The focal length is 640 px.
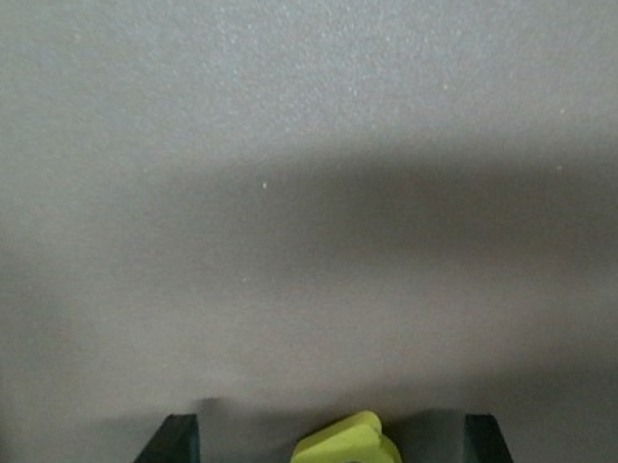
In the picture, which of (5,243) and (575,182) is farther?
(5,243)

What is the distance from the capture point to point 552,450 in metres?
0.155

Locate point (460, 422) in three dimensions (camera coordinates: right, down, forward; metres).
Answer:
(0.038, 0.047, 0.158)

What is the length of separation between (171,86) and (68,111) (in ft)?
0.086

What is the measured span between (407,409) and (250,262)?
0.053 m

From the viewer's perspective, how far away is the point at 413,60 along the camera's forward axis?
5.60 inches

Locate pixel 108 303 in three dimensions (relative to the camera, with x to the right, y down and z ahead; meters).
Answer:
(-0.050, 0.018, 0.166)

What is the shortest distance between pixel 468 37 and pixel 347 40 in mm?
27

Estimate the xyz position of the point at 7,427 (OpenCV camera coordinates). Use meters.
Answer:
(-0.078, 0.051, 0.177)

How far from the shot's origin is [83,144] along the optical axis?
6.24 inches

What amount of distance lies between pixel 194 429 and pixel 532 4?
128 millimetres

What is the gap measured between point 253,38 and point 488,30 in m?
0.053

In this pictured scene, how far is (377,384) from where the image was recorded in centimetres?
15.9

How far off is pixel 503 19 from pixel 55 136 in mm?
109

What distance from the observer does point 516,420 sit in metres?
0.155

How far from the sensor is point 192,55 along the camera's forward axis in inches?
5.91

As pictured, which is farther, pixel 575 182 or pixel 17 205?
pixel 17 205

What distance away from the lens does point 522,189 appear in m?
0.144

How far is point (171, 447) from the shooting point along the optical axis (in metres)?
0.145

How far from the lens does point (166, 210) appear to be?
159 millimetres
